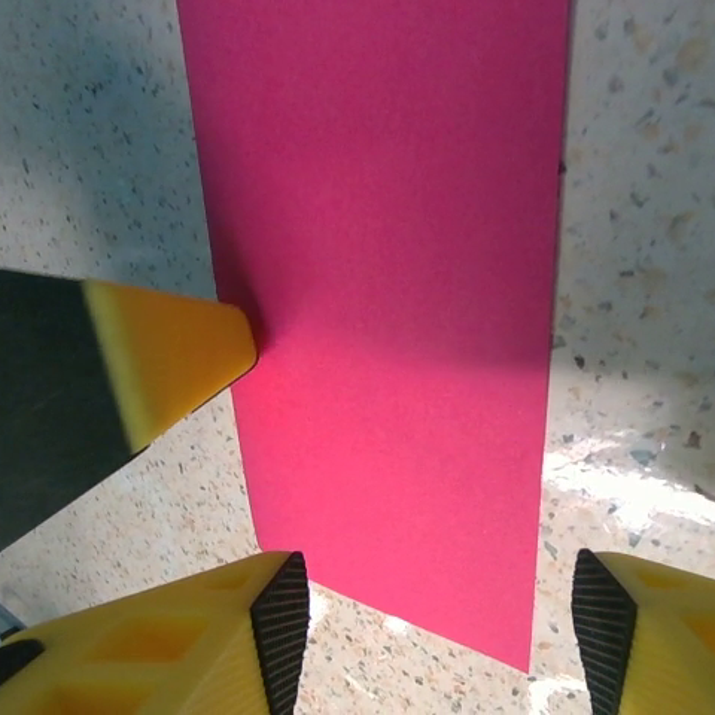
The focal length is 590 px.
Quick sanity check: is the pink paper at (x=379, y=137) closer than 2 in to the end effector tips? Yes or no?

No

